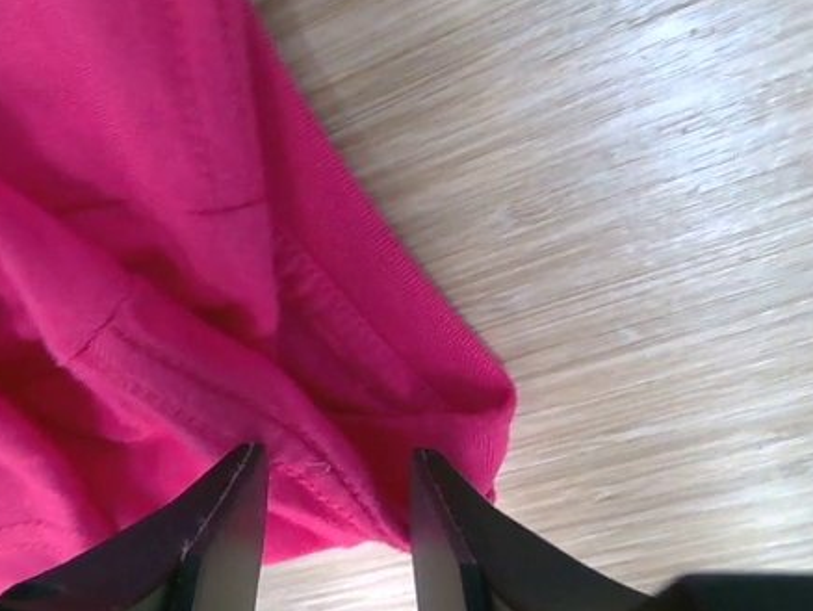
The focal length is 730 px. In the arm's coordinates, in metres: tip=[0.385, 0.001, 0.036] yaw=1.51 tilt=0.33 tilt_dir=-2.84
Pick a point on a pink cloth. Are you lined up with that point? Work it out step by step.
Pink cloth: at (69, 255)
Going straight down, the gripper lands at: (333, 457)
Gap right in the picture ~ -0.050 m
Gap up in the picture ~ 0.042 m
Picture right, in the arm's axes = (cos(yaw), sin(yaw)) = (cos(1.51), sin(1.51)) = (0.061, 0.998)
Picture up, in the arm's axes = (-sin(yaw), cos(yaw)) = (-0.998, 0.061)
Move = gap right * picture right + gap up * picture up = -0.050 * (0.061, 0.998) + 0.042 * (-0.998, 0.061) = (-0.045, -0.047) m
Goal = tip + move = (0.385, 0.001) + (-0.045, -0.047) = (0.340, -0.046) m
Length of the move = sqrt((-0.045)**2 + (-0.047)**2) = 0.065 m
Lined up (within 0.02 m)? 0.065 >= 0.02, so no
